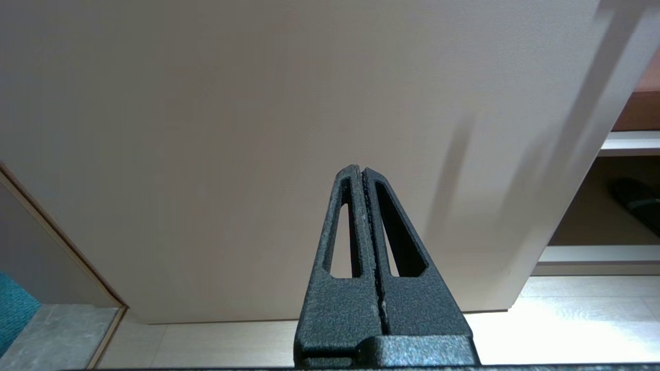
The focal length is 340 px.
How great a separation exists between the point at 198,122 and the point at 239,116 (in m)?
0.062

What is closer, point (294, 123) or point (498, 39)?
point (498, 39)

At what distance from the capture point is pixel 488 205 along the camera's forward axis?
0.593 m

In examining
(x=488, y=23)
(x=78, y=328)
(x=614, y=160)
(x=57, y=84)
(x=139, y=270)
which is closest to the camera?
(x=488, y=23)

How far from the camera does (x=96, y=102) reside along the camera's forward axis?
1.519 ft

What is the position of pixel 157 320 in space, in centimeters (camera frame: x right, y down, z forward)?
(-44.0, 34.0, 86.1)

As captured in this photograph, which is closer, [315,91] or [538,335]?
[315,91]

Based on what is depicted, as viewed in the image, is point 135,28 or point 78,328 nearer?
point 135,28

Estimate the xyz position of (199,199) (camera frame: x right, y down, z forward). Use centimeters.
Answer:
(-22.2, 1.7, 58.0)

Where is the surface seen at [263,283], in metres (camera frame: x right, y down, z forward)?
(-0.144, 0.209, 0.744)

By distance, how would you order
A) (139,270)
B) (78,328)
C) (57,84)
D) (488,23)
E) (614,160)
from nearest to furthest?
(488,23), (57,84), (139,270), (78,328), (614,160)

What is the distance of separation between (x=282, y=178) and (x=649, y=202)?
3.509 ft

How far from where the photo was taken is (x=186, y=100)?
0.461 metres

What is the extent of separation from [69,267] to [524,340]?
1.078m

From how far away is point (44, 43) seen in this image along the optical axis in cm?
41.3

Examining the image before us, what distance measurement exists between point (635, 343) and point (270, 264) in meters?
0.859

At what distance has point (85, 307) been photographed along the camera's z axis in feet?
2.986

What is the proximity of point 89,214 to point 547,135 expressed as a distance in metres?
0.782

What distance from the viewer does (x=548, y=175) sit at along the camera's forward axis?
0.549m

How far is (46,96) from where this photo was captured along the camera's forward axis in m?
0.458

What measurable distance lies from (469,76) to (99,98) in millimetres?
502

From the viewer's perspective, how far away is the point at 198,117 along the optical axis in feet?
1.566

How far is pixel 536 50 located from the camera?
1.368 ft
